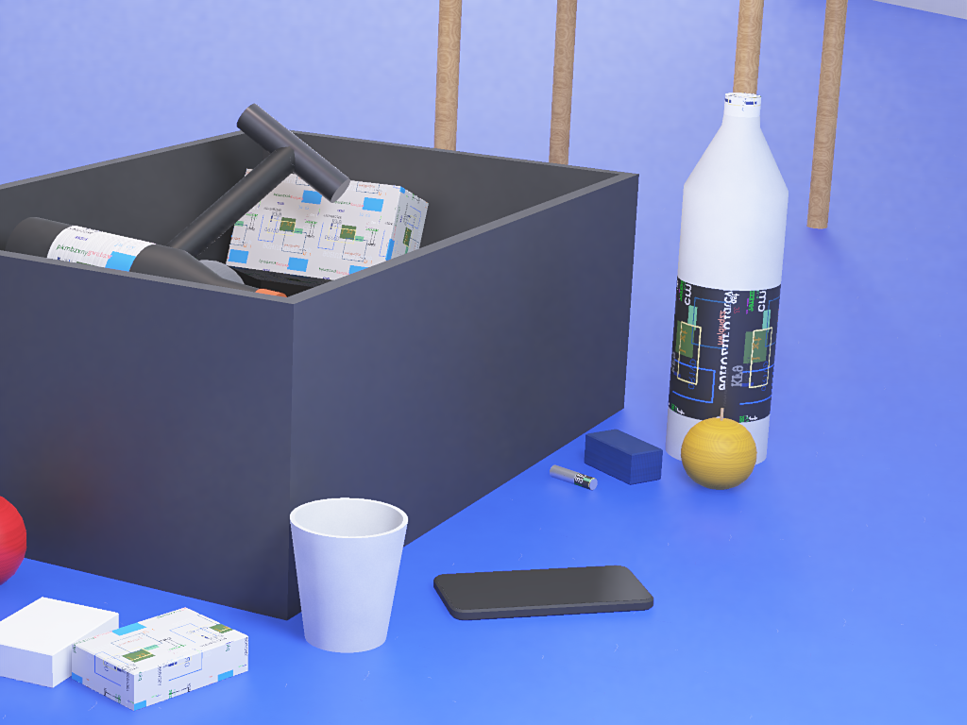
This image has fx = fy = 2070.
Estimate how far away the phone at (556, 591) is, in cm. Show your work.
Real size ≈ 14.7 cm
Edge pixels: (440, 598), (644, 587)
Size in pixels = sqrt((644 - 440)^2 + (598 - 587)^2) = 204 px
Depth = focal length * real size / size in pixels = 2070 * 14.7 / 204 = 149.2 cm
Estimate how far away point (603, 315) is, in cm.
183.9
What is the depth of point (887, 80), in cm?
434.2
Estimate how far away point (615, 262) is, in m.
1.84
